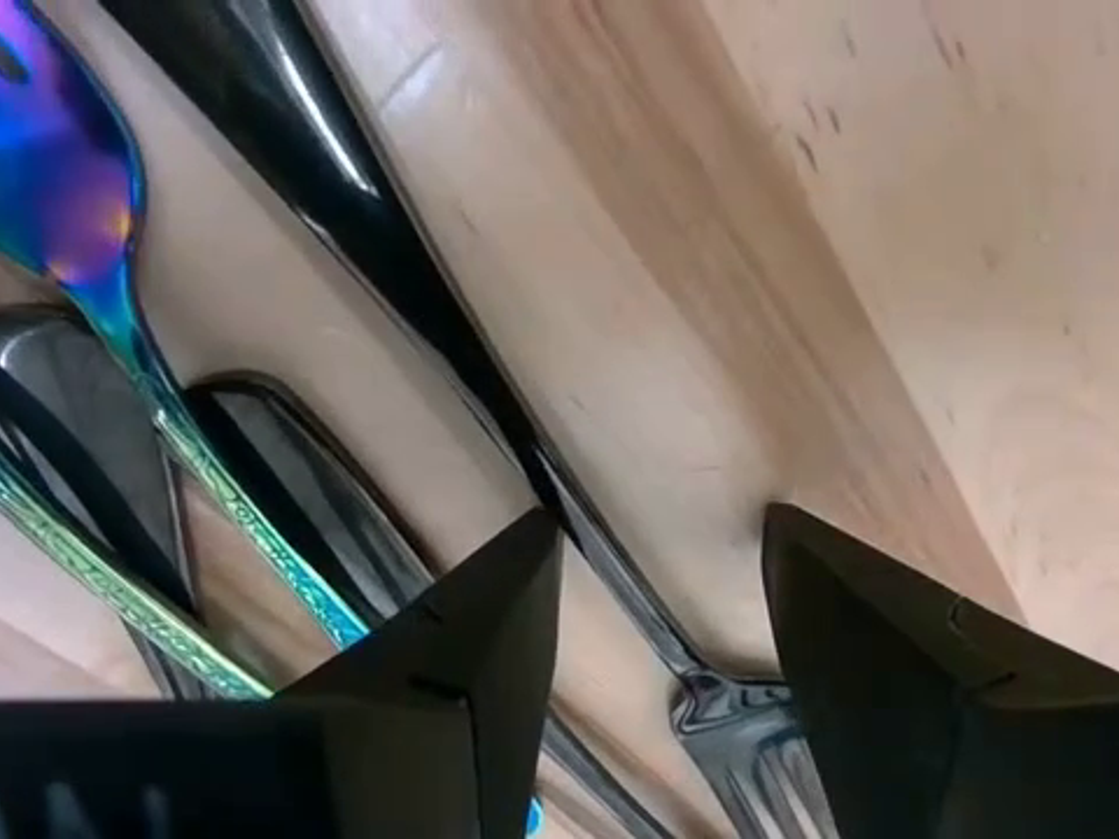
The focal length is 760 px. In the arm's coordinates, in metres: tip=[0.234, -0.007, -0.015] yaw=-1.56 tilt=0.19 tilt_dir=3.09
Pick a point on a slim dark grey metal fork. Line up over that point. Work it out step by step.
Slim dark grey metal fork: at (609, 562)
Spot straight below the gripper: (682, 546)
Offset right in the picture ≈ -0.010 m
Offset up in the picture ≈ -0.002 m
Picture right, in the arm's axes = (cos(yaw), sin(yaw)) = (cos(-1.56), sin(-1.56)) = (0.011, -1.000)
Picture up, in the arm's axes = (-sin(yaw), cos(yaw)) = (1.000, 0.011)
Move = offset right * picture right + offset up * picture up = -0.010 * (0.011, -1.000) + (-0.002) * (1.000, 0.011) = (-0.002, 0.010) m
Goal = tip + move = (0.234, -0.007) + (-0.002, 0.010) = (0.232, 0.003) m
Length of the move = sqrt((-0.002)^2 + 0.010^2) = 0.010 m
Already lined up (within 0.02 m)? 0.010 < 0.02, so yes
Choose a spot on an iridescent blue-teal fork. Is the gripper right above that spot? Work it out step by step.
Iridescent blue-teal fork: at (54, 257)
Spot straight below the gripper: (682, 546)
Offset right in the picture ≈ -0.070 m
Offset up in the picture ≈ 0.046 m
Picture right, in the arm's axes = (cos(yaw), sin(yaw)) = (cos(-1.56), sin(-1.56)) = (0.011, -1.000)
Picture up, in the arm's axes = (-sin(yaw), cos(yaw)) = (1.000, 0.011)
Move = offset right * picture right + offset up * picture up = -0.070 * (0.011, -1.000) + 0.046 * (1.000, 0.011) = (0.045, 0.071) m
Goal = tip + move = (0.234, -0.007) + (0.045, 0.071) = (0.279, 0.064) m
Length of the move = sqrt(0.045^2 + 0.071^2) = 0.084 m
Lined up (within 0.02 m)? 0.084 >= 0.02, so no
